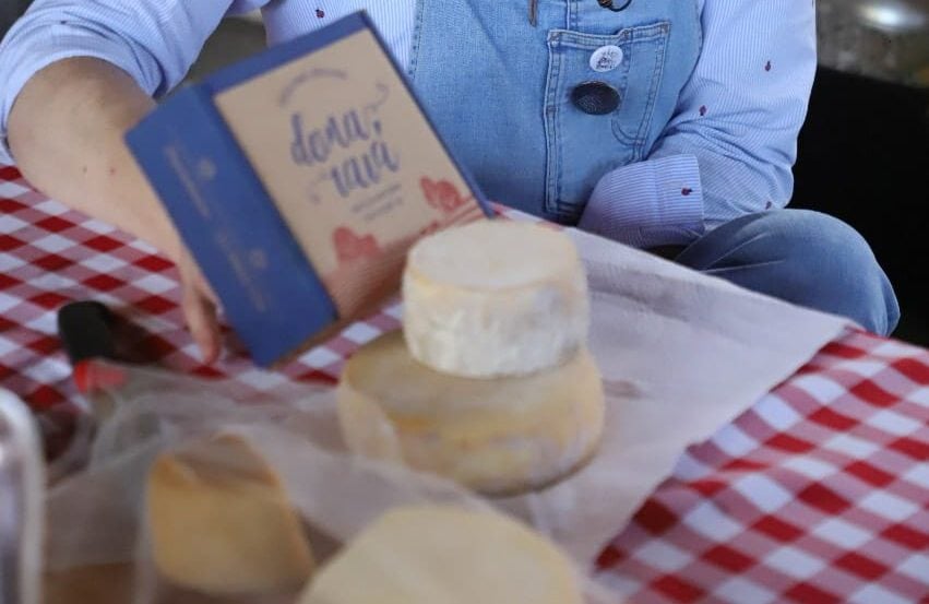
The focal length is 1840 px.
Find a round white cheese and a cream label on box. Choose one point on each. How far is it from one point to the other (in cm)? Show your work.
Round white cheese: pixel (471, 417), depth ≈ 106.9 cm
Cream label on box: pixel (347, 164), depth ≈ 113.8 cm
Gap across the image ≈ 17.0 cm
Depth gap = 113.8 − 106.9 = 6.9 cm
Straight-line distance = √(gap across the image² + depth gap²) = √(17.0² + 6.9²) = 18.3 cm
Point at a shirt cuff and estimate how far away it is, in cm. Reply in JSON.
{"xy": [648, 203], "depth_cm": 163.7}
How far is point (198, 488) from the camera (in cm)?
100.1
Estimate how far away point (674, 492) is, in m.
1.12
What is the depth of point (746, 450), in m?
1.16
